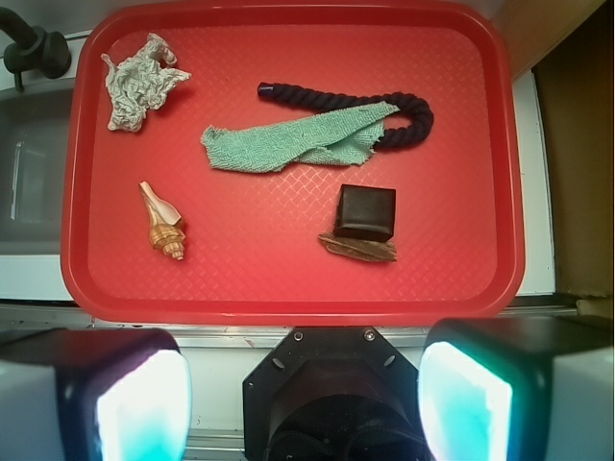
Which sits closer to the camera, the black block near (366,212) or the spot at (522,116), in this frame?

The black block near (366,212).

